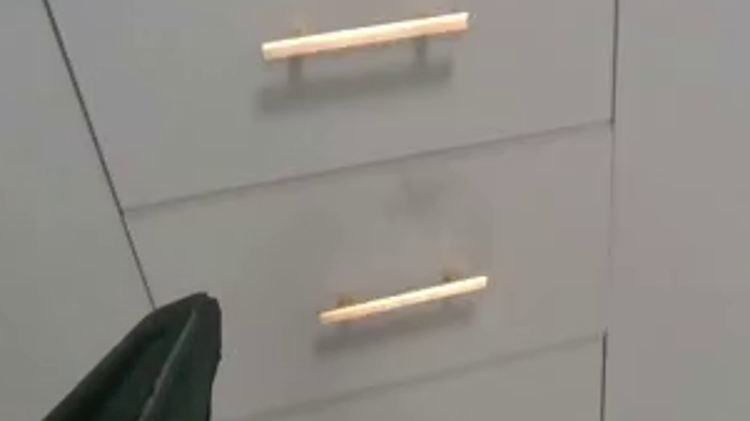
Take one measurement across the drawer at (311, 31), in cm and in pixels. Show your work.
Real span ~ 38.1 cm
Edge pixels: (71, 52), (612, 5)
Span in pixels = sqrt((612 - 71)**2 + (52 - 5)**2) = 543 px
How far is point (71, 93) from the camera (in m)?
0.542
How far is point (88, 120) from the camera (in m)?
0.557
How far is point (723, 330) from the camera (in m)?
0.843
